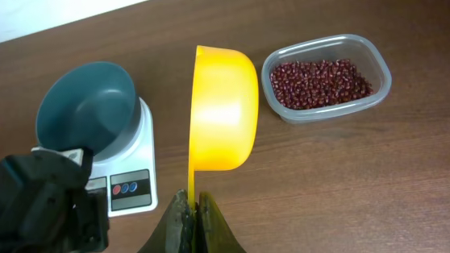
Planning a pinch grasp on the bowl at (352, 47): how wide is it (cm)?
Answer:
16.3 centimetres
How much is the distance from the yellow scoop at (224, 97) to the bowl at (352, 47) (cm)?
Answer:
37.1 centimetres
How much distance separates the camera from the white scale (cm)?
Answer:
42.3 centimetres
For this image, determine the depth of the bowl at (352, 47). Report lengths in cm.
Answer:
38.7 centimetres
